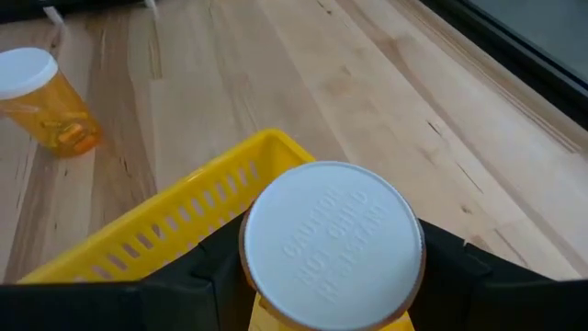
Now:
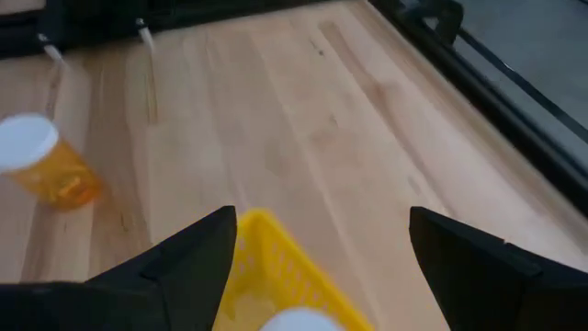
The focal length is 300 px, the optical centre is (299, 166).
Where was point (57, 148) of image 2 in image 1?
[56, 81]
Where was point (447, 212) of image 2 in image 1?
[471, 153]
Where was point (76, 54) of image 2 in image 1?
[78, 18]
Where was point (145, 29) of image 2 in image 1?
out of view
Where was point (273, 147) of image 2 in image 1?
[283, 96]
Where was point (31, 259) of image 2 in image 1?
[30, 204]
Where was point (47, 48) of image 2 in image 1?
[46, 10]
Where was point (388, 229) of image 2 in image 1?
[409, 170]
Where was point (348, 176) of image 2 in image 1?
[364, 121]
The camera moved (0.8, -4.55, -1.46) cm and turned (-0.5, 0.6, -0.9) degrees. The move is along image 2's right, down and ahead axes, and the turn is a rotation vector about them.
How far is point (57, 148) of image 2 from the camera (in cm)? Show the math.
Match in image 1: (56, 81)
Lens distortion: small
Without the rotation = (56, 81) rotated by (0.5, -0.6, 0.9) degrees = (52, 74)
Disparity in y = 74 − 148 = -74 px
Pixels from centre = 74 − 166 = -92 px
Depth = (focal length × move down − pixels from centre × move ahead) ÷ disparity = (300 × (-4.55) − (-92) × (-1.46)) ÷ (-74) = (-1365 − 134.32) ÷ (-74) = -1499.32 ÷ (-74) = 20.3 cm
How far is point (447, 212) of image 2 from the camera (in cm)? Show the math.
Match in image 1: (471, 153)
Lens distortion: small
Without the rotation = (471, 153) rotated by (0.5, -0.6, 0.9) degrees = (467, 153)
Disparity in y = 153 − 212 = -59 px
Pixels from centre = 153 − 166 = -13 px
Depth = (focal length × move down − pixels from centre × move ahead) ÷ disparity = (300 × (-4.55) − (-13) × (-1.46)) ÷ (-59) = (-1365 − 18.98) ÷ (-59) = -1383.98 ÷ (-59) = 23.5 cm
